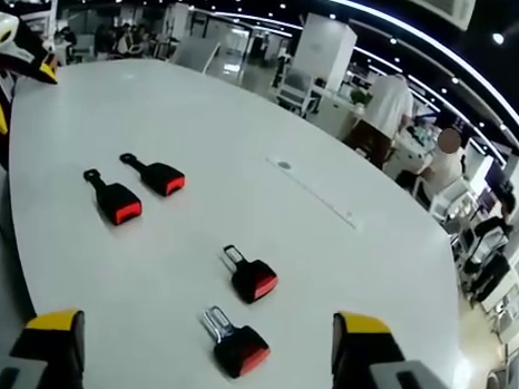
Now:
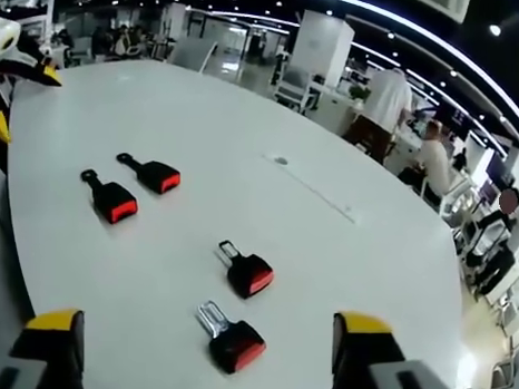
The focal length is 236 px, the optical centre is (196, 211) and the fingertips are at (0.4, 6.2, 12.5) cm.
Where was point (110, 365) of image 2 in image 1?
[113, 366]
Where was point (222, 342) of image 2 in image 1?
[227, 347]
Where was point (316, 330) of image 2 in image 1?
[319, 335]
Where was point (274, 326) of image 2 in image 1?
[278, 331]
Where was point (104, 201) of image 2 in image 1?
[107, 202]
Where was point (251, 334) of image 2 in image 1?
[255, 340]
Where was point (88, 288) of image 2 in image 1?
[91, 290]
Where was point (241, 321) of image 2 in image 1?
[245, 326]
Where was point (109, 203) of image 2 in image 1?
[113, 204]
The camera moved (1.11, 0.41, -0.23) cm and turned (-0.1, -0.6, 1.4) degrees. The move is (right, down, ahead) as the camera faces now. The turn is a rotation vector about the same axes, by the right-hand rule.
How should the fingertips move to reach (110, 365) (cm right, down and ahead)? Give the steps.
Match in image 1: (113, 366)
Lens distortion: too large to triangulate
Depth by eye ≈ 19.5 cm
Right of the camera ≈ -8.9 cm
Down from the camera ≈ 15.9 cm
From the fingertips = (right, down, depth) - fingertips = (-8.9, 15.9, 19.5) - (0.4, 6.2, 12.5) = (-9.3, 9.7, 7.0) cm
Is that point where the fingertips would close? no
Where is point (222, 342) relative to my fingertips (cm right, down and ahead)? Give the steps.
Match in image 1: (227, 347)
Lens distortion: too large to triangulate
Depth by eye ≈ 21.7 cm
Right of the camera ≈ 2.7 cm
Down from the camera ≈ 13.6 cm
From the fingertips = (right, down, depth) - fingertips = (2.7, 13.6, 21.7) - (0.4, 6.2, 12.5) = (2.3, 7.4, 9.2) cm
Is that point where the fingertips would close? no
